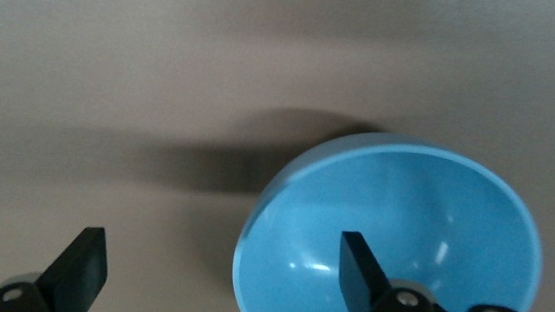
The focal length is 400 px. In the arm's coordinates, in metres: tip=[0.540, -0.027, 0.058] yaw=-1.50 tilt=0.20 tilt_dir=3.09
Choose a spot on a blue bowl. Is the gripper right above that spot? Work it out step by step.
Blue bowl: pixel (390, 237)
Where the gripper would land: (232, 181)
Offset right in the image: about 0.086 m
Offset up in the image: about -0.026 m
Image right, in the arm's axes = (cos(yaw), sin(yaw)) = (cos(-1.50), sin(-1.50)) = (0.071, -0.997)
Image up, in the arm's axes = (-sin(yaw), cos(yaw)) = (0.997, 0.071)
Move = offset right * image right + offset up * image up = 0.086 * (0.071, -0.997) + (-0.026) * (0.997, 0.071) = (-0.020, -0.088) m
Target = tip + move = (0.540, -0.027) + (-0.020, -0.088) = (0.520, -0.115) m
Distance to move = sqrt((-0.020)^2 + (-0.088)^2) = 0.090 m
Lined up (within 0.02 m)? 0.090 >= 0.02, so no
